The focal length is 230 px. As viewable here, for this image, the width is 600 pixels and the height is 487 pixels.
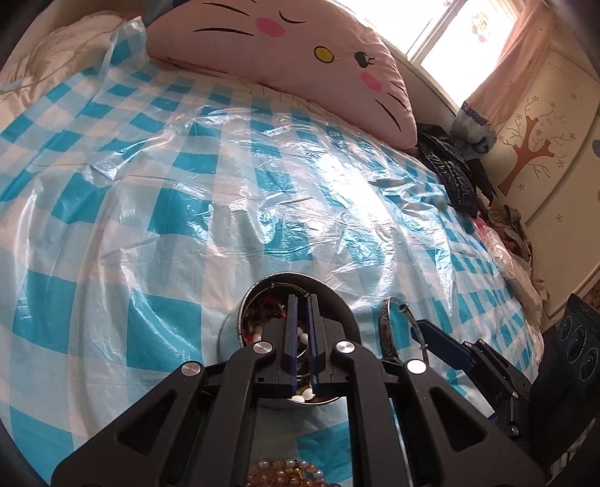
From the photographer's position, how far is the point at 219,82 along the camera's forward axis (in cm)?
51.9

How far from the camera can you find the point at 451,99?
993mm

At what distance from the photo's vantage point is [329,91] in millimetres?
637

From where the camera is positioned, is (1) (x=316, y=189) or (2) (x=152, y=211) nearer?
(2) (x=152, y=211)

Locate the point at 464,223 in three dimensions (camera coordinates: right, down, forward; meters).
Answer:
(0.664, -0.083, 0.749)

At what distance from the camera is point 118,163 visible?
19.2 cm

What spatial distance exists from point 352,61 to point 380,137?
0.309 metres

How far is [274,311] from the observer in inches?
6.62

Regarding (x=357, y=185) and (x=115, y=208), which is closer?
(x=115, y=208)

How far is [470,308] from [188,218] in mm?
471

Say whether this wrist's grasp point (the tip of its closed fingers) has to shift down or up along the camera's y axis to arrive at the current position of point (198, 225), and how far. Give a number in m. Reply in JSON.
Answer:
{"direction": "up", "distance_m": 0.051}

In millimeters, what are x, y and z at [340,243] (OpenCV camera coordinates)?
(52, -1, 281)

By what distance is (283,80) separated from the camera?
0.603m

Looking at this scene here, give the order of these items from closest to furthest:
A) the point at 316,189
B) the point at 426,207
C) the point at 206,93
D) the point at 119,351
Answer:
the point at 119,351
the point at 316,189
the point at 206,93
the point at 426,207

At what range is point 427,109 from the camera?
95.8 cm

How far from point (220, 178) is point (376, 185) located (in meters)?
0.411

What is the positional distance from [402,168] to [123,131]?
2.540 feet

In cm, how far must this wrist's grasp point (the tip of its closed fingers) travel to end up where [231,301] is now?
7.1

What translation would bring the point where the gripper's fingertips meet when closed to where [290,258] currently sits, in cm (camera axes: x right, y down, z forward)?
(-0.7, -2.0, 10.3)

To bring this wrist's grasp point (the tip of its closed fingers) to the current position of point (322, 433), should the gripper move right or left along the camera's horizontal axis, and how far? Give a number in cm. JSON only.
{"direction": "right", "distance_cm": 1.9}

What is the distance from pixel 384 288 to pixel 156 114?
0.458 meters

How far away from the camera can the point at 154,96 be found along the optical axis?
34.4 centimetres

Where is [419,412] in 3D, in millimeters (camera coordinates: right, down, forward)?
(34, 48, 46)

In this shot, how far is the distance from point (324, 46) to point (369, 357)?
0.822 metres

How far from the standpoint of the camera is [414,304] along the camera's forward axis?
0.261m

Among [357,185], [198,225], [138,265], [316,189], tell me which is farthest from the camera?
[357,185]

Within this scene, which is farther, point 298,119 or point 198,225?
point 298,119
